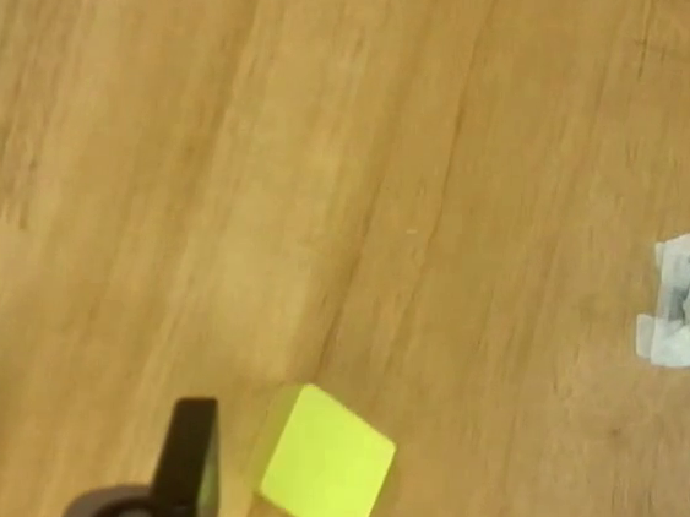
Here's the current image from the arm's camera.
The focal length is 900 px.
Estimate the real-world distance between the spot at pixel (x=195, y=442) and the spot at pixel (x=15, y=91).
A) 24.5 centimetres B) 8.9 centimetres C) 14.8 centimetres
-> C
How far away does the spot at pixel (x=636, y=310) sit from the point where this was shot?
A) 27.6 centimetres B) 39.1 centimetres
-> A
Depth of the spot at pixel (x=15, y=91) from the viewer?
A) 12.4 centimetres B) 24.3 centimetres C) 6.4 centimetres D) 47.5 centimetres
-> B
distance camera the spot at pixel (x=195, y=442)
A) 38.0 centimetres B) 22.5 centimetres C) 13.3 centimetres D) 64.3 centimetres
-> C
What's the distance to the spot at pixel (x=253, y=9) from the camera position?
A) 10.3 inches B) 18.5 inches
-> A
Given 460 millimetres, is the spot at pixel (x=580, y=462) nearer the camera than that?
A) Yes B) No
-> A
